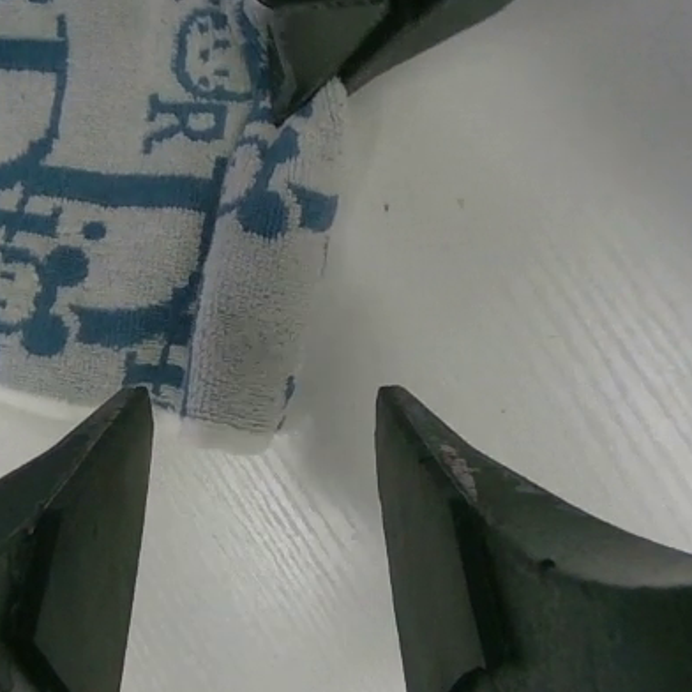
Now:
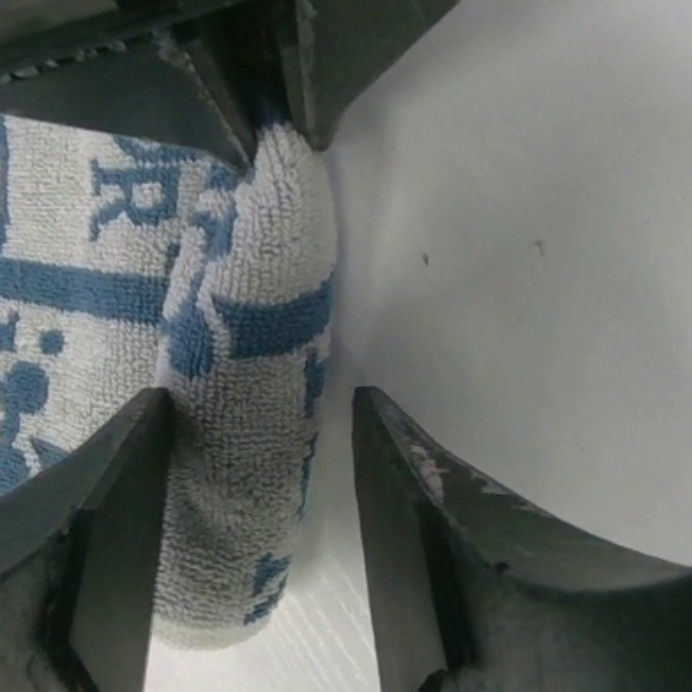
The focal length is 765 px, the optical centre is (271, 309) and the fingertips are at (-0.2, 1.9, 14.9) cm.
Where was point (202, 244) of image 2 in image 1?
[258, 155]
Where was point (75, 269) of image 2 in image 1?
[122, 175]
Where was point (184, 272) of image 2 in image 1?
[243, 172]
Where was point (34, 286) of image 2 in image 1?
[78, 187]
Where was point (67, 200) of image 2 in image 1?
[120, 123]
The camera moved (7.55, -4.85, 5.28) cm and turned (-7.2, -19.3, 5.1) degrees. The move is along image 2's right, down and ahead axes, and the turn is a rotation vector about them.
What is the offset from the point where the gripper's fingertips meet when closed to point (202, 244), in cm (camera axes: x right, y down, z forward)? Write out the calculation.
Same point in image 1: (258, 155)
Lens distortion: small
With the camera's turn undone = (258, 155) rotated by (7.2, 19.3, -5.1) degrees = (509, 30)
Shift in x = 509 - 202 = 307 px
Pixels from centre = 509 - 271 = 238 px
Depth = (focal length * move right - pixels from centre * move ahead) / shift = (765 * 7.55 - 238 * 5.28) / 307 = (5775.75 - 1256.64) / 307 = 4519.11 / 307 = 14.7 cm
Right of the camera = (x - centre x) * depth / focal length = (202 - 271) * 14.7 / 765 = -1.3 cm
Down from the camera = (y - centre y) * depth / focal length = (244 - 309) * 14.7 / 765 = -1.2 cm
Offset = (right, down, depth) - fingertips = (-1.3, -1.2, 14.7) - (-0.2, 1.9, 14.9) = (-1.1, -3.1, -0.2) cm
Would closing now pinch that exact spot? no
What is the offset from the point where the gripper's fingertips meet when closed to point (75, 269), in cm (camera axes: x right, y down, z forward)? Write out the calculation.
Same point in image 1: (122, 175)
Lens distortion: small
With the camera's turn undone = (122, 175) rotated by (7.2, 19.3, -5.1) degrees = (366, 77)
Shift in x = 366 - 75 = 291 px
Pixels from centre = 366 - 271 = 95 px
Depth = (focal length * move right - pixels from centre * move ahead) / shift = (765 * 7.55 - 95 * 5.28) / 291 = (5775.75 - 501.6) / 291 = 5274.15 / 291 = 18.1 cm
Right of the camera = (x - centre x) * depth / focal length = (75 - 271) * 18.1 / 765 = -4.6 cm
Down from the camera = (y - centre y) * depth / focal length = (269 - 309) * 18.1 / 765 = -0.9 cm
Offset = (right, down, depth) - fingertips = (-4.6, -0.9, 18.1) - (-0.2, 1.9, 14.9) = (-4.4, -2.8, 3.2) cm
Would closing now pinch that exact spot? no
